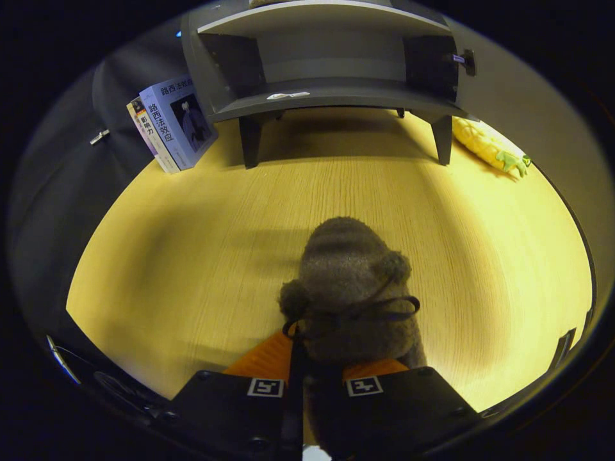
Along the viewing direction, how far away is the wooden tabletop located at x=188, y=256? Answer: Roughly 113mm.
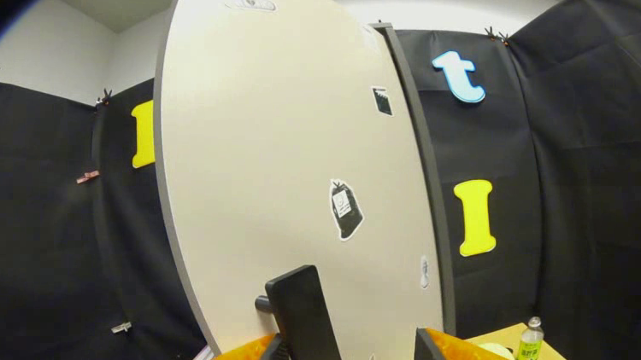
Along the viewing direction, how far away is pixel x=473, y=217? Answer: Roughly 953mm.
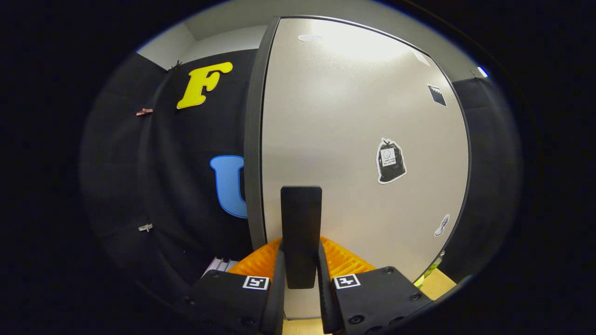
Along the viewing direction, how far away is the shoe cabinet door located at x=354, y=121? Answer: Roughly 136mm.
